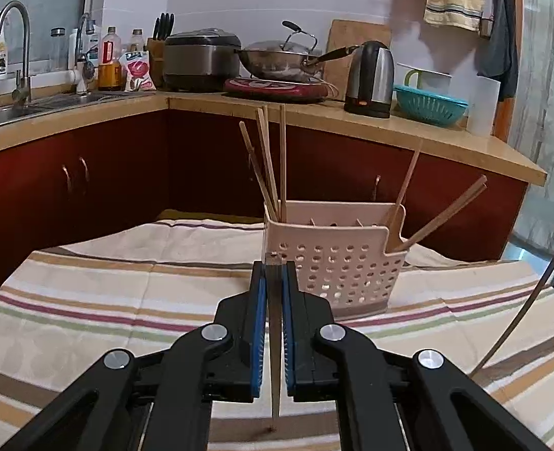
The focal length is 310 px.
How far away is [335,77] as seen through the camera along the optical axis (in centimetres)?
115.1

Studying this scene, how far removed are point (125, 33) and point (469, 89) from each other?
1.467m

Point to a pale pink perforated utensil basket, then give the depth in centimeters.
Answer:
(341,273), 36.6 centimeters

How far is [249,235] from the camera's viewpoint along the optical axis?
604 mm

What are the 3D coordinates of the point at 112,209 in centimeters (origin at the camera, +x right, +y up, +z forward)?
(-48.0, 3.8, 82.8)

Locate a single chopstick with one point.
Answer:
(275, 380)

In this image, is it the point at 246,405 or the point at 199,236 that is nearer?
the point at 246,405

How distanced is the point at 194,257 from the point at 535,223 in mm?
1753

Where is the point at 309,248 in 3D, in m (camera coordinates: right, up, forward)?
(0.036, -0.025, 0.342)

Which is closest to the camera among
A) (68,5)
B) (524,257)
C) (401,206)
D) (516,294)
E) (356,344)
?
(356,344)

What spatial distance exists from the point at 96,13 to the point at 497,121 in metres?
1.853

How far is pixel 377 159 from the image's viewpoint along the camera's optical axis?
29.29 inches

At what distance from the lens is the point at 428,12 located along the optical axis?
2.958ft

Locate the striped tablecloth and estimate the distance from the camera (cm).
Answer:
(71, 314), 34.4 cm

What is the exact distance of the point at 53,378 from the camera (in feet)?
0.832

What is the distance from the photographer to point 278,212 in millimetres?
365

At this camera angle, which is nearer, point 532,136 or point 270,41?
point 270,41

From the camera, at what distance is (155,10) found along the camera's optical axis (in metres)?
1.300

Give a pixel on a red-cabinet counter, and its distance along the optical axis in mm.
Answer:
(453, 141), 704 mm

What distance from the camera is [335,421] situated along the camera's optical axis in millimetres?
272

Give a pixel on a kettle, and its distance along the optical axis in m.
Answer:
[369,80], 0.804 m

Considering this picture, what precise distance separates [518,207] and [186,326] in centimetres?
81.5
